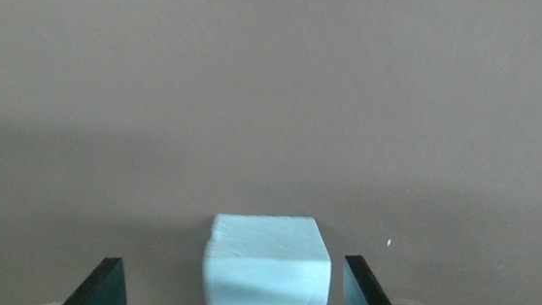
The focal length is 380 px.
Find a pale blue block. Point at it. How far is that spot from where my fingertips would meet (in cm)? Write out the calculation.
Where the fingertips would meet: pixel (235, 281), depth ≈ 16.4 cm
Pale blue block: pixel (266, 266), depth ≈ 17.7 cm
Forward = object depth - fingertip depth = 17.7 - 16.4 = 1.3 cm
Right of the fingertips ≈ 1.4 cm
Down from the fingertips ≈ -0.2 cm
Straight-line distance = sqrt(forward^2 + right^2 + down^2) = sqrt(1.3^2 + 1.4^2 + (-0.2)^2) = 1.9 cm
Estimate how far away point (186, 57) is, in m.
0.21
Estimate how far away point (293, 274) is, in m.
0.18
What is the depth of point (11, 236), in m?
0.23
